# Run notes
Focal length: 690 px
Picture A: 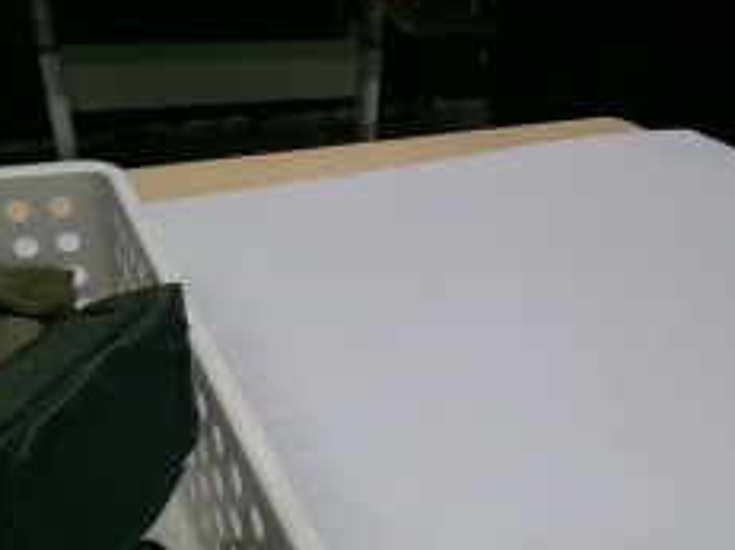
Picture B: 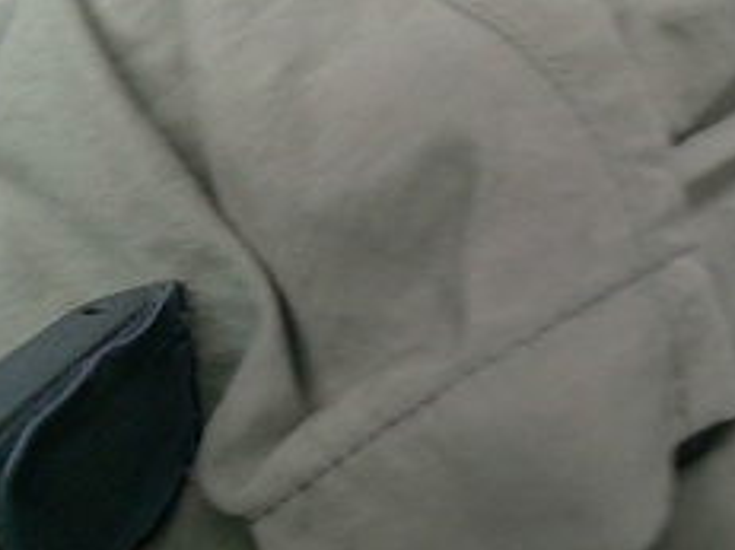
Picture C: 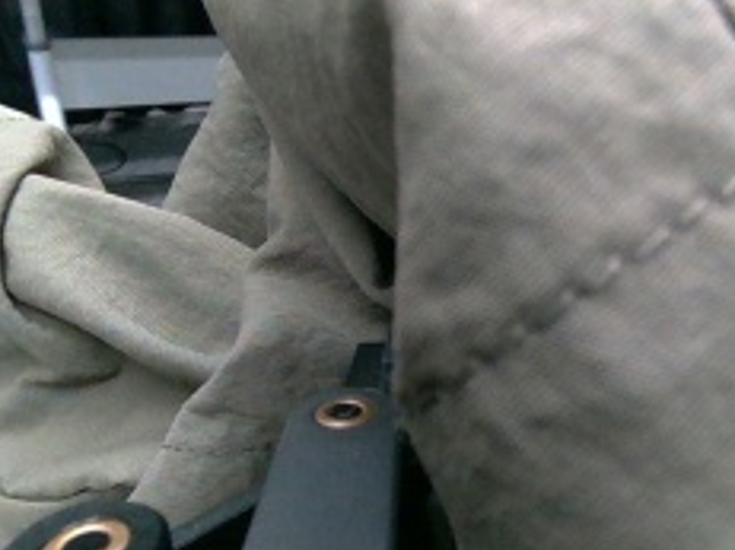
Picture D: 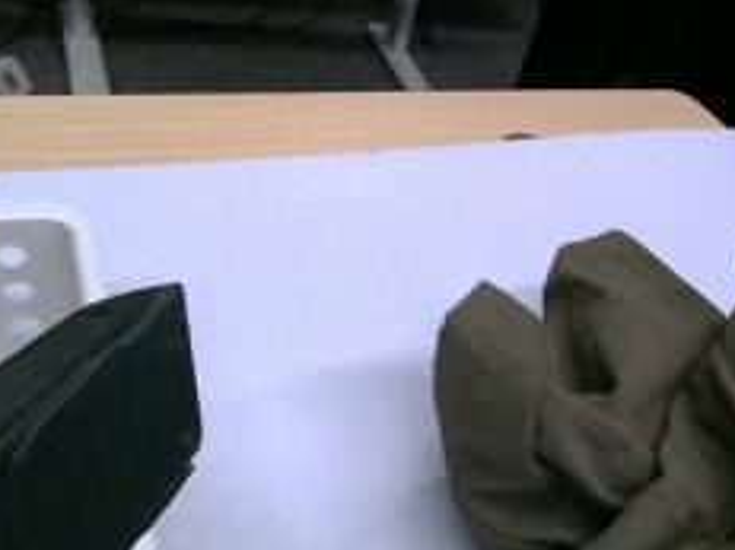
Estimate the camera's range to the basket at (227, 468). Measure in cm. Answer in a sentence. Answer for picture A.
Along the camera's viewing axis, the basket at (227, 468) is 18.4 cm out.
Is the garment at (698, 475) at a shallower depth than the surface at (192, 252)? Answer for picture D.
yep
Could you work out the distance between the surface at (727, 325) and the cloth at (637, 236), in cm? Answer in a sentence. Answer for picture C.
Taking depth into account, the surface at (727, 325) and the cloth at (637, 236) are 1.0 cm apart.
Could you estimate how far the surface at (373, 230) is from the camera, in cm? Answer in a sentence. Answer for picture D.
The z-distance from the camera to the surface at (373, 230) is 38.1 cm.
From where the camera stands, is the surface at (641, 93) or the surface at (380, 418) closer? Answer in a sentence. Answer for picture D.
Of the surface at (641, 93) and the surface at (380, 418), the shallower in depth is the surface at (380, 418).
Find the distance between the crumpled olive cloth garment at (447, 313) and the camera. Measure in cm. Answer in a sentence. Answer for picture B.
Along the camera's viewing axis, the crumpled olive cloth garment at (447, 313) is 7.6 cm out.
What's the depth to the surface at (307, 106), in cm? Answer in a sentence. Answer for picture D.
The distance between the lens and the surface at (307, 106) is 46.6 cm.
